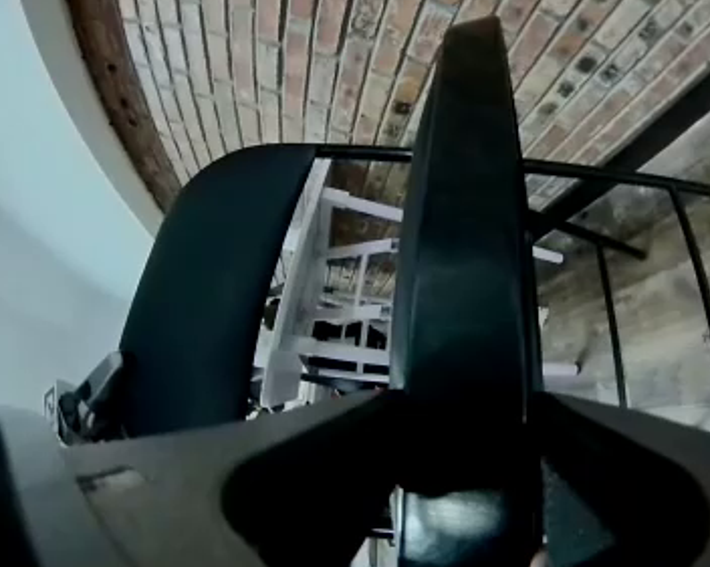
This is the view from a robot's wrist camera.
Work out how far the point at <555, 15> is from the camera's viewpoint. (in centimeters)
30.2 cm
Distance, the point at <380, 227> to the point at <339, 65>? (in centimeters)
59.4 cm
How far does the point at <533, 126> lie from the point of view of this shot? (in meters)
0.523 m
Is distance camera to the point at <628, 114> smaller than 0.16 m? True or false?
False
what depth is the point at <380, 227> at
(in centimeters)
105.9 cm
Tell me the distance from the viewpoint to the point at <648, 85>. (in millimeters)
326 mm
